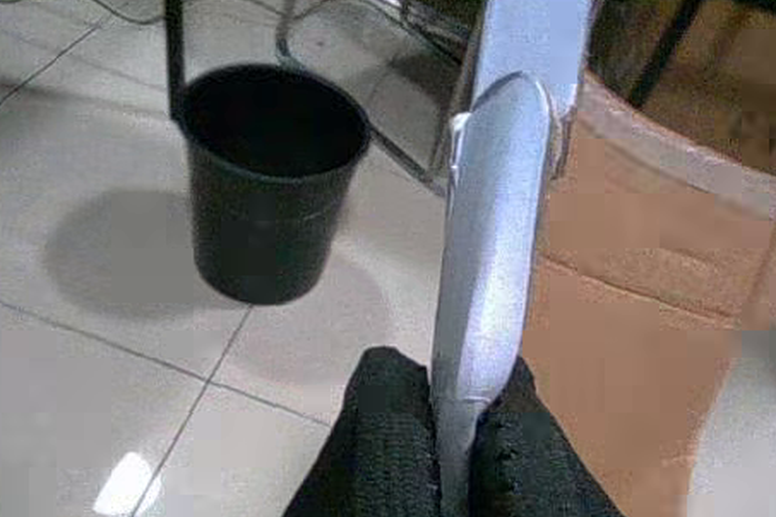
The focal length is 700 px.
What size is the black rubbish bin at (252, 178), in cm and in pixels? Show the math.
Physical size ≈ 31.8 cm
Endpoints: (214, 286), (292, 71)
Size in pixels = √((292 − 214)² + (286 − 71)²) = 229 px
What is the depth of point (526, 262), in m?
0.09
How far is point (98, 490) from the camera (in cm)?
80.1
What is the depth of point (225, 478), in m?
0.84
